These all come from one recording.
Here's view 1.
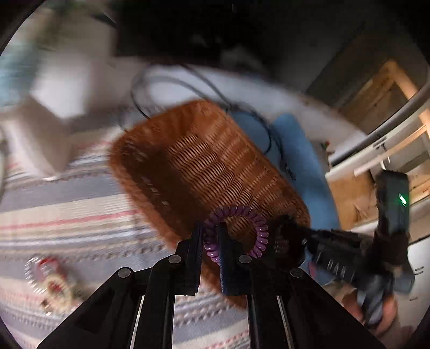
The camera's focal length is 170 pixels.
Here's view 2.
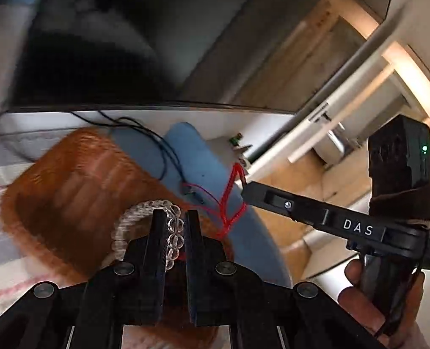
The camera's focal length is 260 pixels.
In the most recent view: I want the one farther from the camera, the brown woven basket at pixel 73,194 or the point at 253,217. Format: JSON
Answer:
{"estimate": "point at 253,217"}
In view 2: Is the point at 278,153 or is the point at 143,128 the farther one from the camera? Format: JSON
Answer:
{"estimate": "point at 278,153"}
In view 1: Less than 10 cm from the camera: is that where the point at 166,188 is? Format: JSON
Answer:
{"estimate": false}
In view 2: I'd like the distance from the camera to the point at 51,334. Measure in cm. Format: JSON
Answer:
{"estimate_cm": 5.1}
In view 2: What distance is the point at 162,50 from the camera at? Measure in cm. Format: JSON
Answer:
{"estimate_cm": 23.0}
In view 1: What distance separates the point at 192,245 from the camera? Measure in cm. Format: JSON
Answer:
{"estimate_cm": 9.4}
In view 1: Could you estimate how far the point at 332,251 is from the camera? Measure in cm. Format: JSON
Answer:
{"estimate_cm": 11.8}
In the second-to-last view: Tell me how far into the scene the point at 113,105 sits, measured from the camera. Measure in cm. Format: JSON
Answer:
{"estimate_cm": 25.3}
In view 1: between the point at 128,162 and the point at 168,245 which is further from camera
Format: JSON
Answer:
{"estimate": "point at 128,162"}
